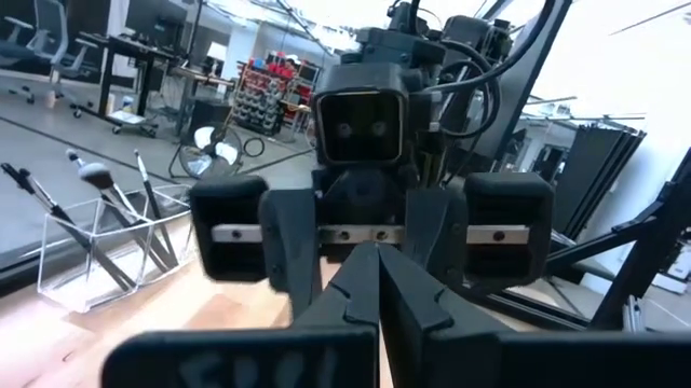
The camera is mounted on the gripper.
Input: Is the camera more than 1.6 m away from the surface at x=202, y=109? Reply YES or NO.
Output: YES
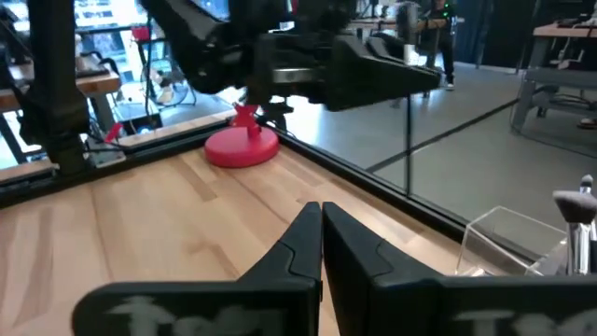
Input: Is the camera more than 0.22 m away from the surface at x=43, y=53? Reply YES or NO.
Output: YES
